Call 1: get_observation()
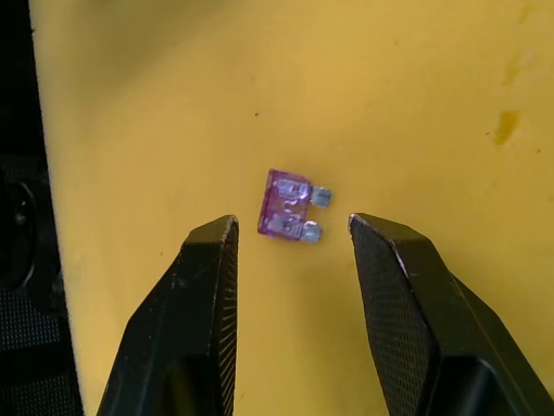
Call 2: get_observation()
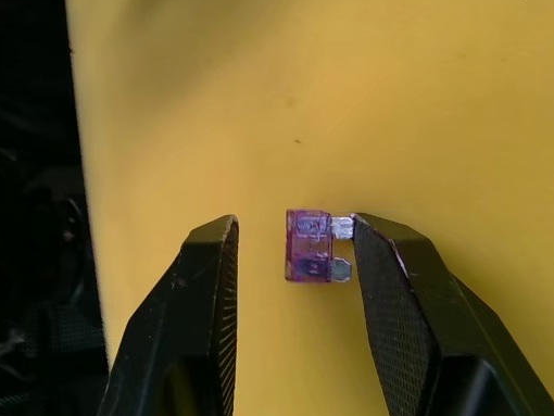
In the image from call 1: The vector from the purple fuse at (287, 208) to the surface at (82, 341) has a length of five inches.
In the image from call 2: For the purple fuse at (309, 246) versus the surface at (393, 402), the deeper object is the purple fuse at (309, 246).
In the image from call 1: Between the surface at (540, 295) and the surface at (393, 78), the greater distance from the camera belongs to the surface at (393, 78).
